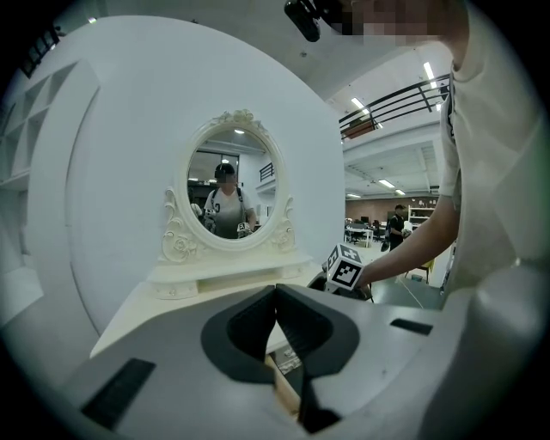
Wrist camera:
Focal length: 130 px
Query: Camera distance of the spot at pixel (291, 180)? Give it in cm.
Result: 73.4 centimeters
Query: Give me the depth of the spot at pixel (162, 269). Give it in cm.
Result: 41.9 centimeters
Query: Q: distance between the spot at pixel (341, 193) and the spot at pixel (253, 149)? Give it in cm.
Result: 78.8 centimeters
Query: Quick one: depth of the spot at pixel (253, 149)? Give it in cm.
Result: 64.7 centimeters
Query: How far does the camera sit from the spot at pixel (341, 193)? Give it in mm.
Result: 1015 millimeters
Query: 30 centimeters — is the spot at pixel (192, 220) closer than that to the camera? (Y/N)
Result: N
